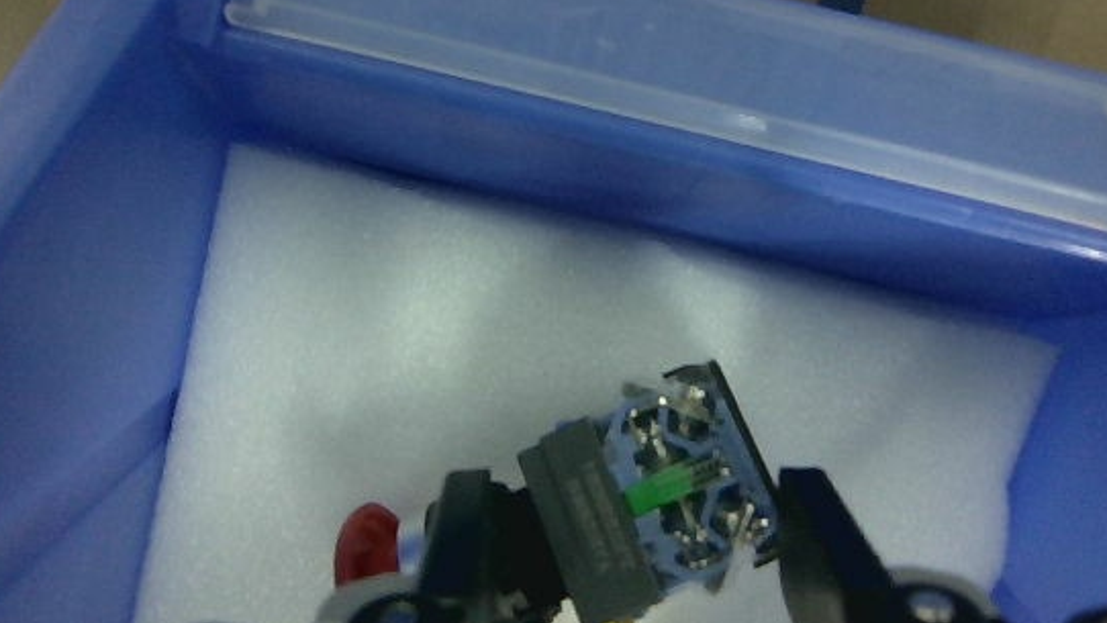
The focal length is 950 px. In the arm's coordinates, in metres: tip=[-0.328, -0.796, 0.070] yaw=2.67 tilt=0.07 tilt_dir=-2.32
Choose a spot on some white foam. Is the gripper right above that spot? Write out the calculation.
White foam: at (393, 333)
Where the gripper would land: (633, 521)
Gap right in the image ≈ -0.045 m
Gap up in the image ≈ 0.026 m
Image right, in the arm's axes = (cos(yaw), sin(yaw)) = (cos(2.67), sin(2.67)) = (-0.891, 0.454)
Image up, in the arm's axes = (-sin(yaw), cos(yaw)) = (-0.454, -0.891)
Move = gap right × image right + gap up × image up = -0.045 × (-0.891, 0.454) + 0.026 × (-0.454, -0.891) = (0.028, -0.044) m
Target = tip + move = (-0.328, -0.796) + (0.028, -0.044) = (-0.300, -0.840) m
Distance to move = √(0.028² + (-0.044)²) = 0.052 m
Lined up (within 0.02 m)? 0.052 ≥ 0.02, so no
